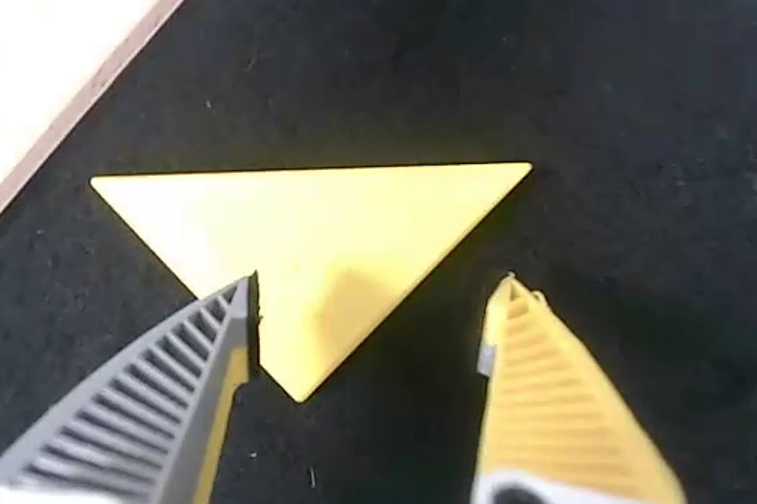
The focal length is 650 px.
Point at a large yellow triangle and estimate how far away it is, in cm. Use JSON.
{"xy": [339, 243], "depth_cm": 14.1}
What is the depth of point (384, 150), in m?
0.15
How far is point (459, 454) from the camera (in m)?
0.14
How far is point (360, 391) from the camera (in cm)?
14.0
